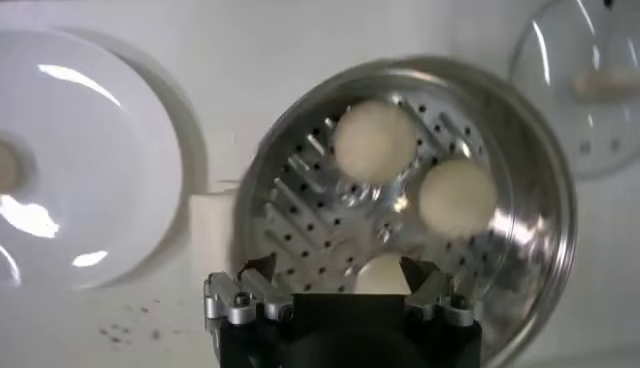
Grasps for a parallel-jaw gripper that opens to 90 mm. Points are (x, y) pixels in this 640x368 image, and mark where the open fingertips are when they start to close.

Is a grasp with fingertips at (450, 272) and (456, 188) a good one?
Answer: No

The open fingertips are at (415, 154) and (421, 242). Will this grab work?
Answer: No

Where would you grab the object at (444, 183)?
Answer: [[433, 236], [470, 153]]

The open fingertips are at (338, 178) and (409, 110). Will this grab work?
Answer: Yes

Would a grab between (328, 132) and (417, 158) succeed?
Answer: Yes

